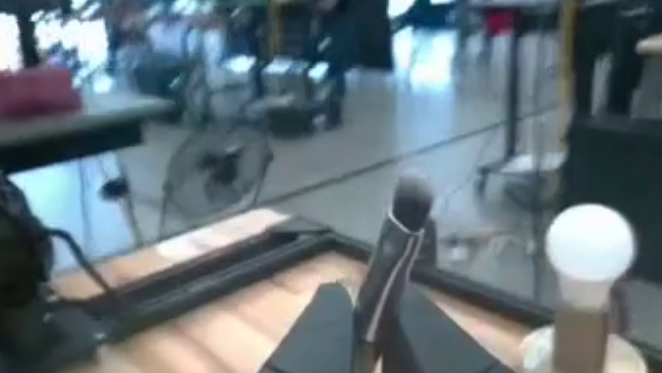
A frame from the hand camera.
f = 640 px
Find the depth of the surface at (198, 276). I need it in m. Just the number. 0.699
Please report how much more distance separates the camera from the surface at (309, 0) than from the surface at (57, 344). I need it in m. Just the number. 4.115
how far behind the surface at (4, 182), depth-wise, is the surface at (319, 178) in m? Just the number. 3.240
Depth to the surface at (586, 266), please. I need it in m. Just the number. 0.448
